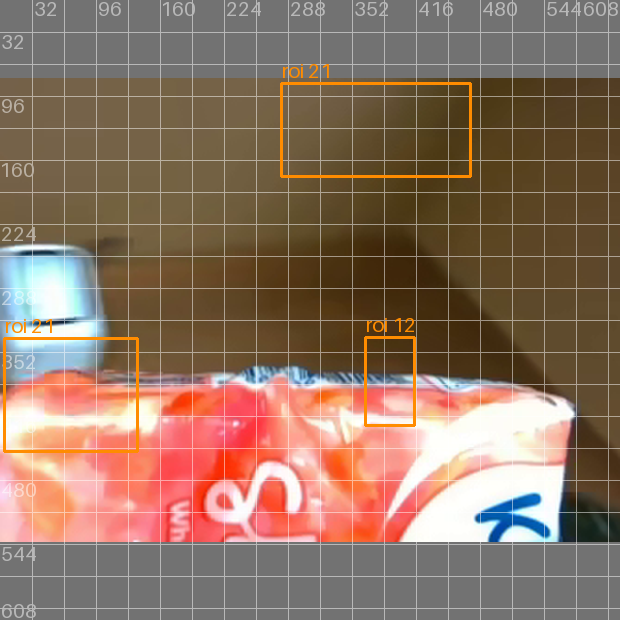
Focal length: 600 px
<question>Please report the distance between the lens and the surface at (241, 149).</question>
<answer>The surface at (241, 149) sits 76.8 cm from the camera.</answer>
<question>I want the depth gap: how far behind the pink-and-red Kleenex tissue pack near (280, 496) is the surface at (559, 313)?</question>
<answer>The difference in camera distance, the surface at (559, 313) minus the pink-and-red Kleenex tissue pack near (280, 496), is 93.4 cm.</answer>
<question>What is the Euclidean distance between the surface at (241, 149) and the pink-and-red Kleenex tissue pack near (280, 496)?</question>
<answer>In the real scene, the surface at (241, 149) and the pink-and-red Kleenex tissue pack near (280, 496) are separated by 73.7 cm, point to point.</answer>
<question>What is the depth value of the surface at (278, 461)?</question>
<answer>From where the picture was taken, the surface at (278, 461) is about 7.3 cm away.</answer>
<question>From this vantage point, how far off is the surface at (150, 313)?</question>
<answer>The camera is separated from the surface at (150, 313) by 73.5 cm.</answer>
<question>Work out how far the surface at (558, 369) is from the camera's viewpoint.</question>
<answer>The depth of the surface at (558, 369) is 102.5 cm.</answer>
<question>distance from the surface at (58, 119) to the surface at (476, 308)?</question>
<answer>As the crow flies, the surface at (58, 119) to the surface at (476, 308) is 78.2 cm.</answer>
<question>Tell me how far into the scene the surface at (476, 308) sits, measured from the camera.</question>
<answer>The surface at (476, 308) appears at a camera distance of 110.4 cm.</answer>
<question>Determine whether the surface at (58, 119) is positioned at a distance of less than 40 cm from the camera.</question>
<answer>No</answer>
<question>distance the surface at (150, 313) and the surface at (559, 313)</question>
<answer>distance from the surface at (150, 313) to the surface at (559, 313) is roughly 66.6 cm</answer>
